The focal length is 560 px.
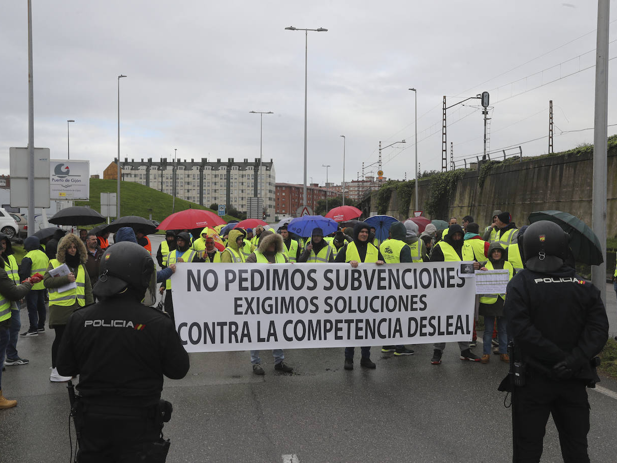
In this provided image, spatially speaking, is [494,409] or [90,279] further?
[90,279]

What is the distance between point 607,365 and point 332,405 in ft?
13.0

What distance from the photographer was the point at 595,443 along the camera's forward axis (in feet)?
15.9

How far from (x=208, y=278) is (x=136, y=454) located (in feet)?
13.9

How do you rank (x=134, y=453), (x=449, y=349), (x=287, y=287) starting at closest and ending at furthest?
(x=134, y=453)
(x=287, y=287)
(x=449, y=349)

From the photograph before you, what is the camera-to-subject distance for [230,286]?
7.01 metres

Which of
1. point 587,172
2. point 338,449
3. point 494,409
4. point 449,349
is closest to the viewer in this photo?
point 338,449

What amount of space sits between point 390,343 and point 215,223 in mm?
5168

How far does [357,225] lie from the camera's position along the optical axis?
7.54 m

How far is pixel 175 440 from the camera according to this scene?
4941mm

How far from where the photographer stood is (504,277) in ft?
25.3

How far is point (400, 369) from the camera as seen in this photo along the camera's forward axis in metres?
7.41

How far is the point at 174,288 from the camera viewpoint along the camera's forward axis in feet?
22.6

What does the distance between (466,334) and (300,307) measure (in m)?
2.34

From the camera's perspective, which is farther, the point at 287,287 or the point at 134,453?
the point at 287,287

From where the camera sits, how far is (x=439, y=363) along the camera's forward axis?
25.2 feet

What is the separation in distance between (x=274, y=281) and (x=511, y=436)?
3.34 metres

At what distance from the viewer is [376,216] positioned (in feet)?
33.4

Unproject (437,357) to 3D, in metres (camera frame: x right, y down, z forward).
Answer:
(1.78, 1.74, 7.69)

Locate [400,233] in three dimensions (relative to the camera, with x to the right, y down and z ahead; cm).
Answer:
(135, 3, 811)

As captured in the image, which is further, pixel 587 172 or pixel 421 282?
pixel 587 172

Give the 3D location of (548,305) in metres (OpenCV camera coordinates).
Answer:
(1.50, 0.46, 3.49)

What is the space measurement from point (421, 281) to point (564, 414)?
404 cm
